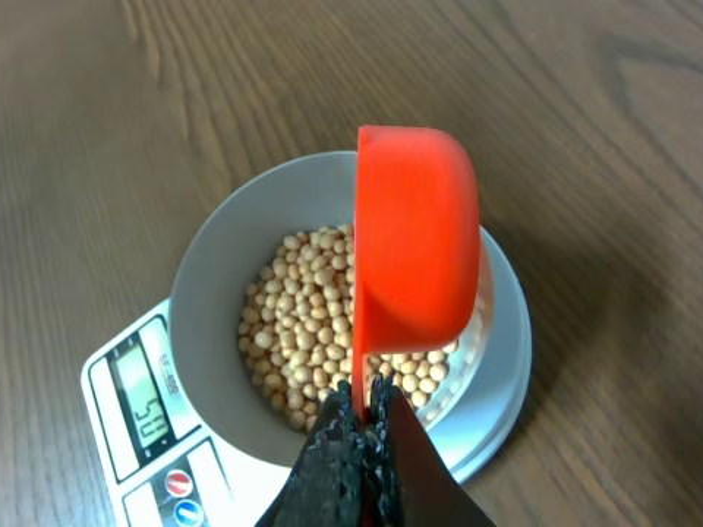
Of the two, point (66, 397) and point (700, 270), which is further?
point (66, 397)

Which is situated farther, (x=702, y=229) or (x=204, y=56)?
(x=204, y=56)

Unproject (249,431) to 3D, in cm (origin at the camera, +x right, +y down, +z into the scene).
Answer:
(-3.7, 6.0, 17.1)

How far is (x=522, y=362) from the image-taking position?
0.191 m

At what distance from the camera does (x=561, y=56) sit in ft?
0.938

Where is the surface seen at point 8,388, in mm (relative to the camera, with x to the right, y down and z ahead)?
(-208, 76, 285)

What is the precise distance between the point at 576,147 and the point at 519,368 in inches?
5.49

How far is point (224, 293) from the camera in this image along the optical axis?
204 millimetres

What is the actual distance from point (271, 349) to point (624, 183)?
197 mm

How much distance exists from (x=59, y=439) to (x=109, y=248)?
0.389ft

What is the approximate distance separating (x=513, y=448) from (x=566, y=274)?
0.087m

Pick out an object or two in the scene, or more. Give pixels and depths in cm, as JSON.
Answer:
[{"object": "scoop", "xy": [415, 236], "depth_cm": 9.6}, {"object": "beans", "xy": [314, 314], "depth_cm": 19.9}]

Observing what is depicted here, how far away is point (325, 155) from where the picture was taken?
0.626 ft

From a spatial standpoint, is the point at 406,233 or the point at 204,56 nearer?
the point at 406,233

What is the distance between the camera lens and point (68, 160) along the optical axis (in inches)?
13.96

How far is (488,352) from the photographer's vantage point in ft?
0.623

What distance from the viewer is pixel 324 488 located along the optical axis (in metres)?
0.064

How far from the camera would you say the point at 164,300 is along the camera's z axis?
10.16 inches
